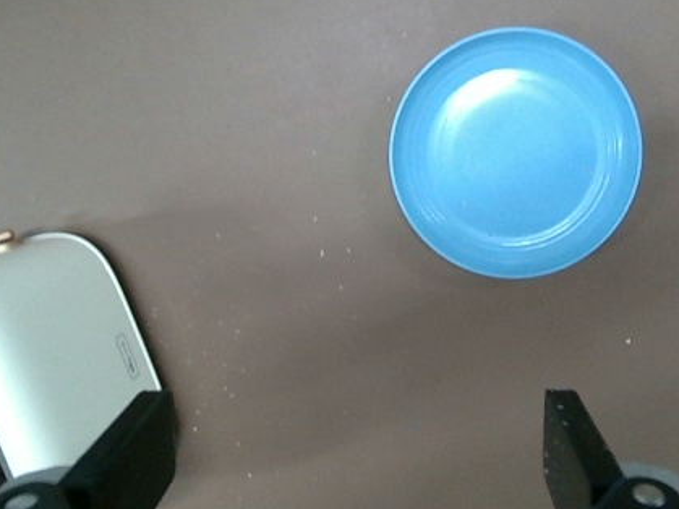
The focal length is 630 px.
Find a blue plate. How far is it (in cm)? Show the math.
Position in the image: (517, 154)
Opposite edges: (389, 153), (644, 153)
Size in the image = 644 - 389 = 255 px
Physical size ≈ 20.0 cm
Depth = focal length · physical size / size in the image = 630 · 20.0 / 255 = 49.4 cm
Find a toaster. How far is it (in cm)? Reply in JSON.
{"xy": [25, 337], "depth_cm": 40.9}
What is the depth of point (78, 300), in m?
0.474
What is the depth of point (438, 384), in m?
0.540
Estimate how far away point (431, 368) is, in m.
0.539
